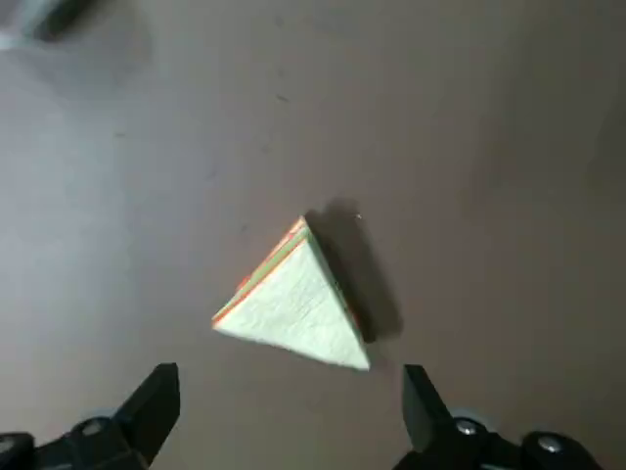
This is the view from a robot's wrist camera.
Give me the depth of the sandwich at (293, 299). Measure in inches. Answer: 12.1 inches
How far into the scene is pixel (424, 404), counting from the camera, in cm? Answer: 11.2 centimeters
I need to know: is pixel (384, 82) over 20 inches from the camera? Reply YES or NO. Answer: NO
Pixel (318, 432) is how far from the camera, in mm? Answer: 421 millimeters
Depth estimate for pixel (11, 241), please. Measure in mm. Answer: 351 millimeters
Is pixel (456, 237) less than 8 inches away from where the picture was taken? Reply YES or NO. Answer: NO
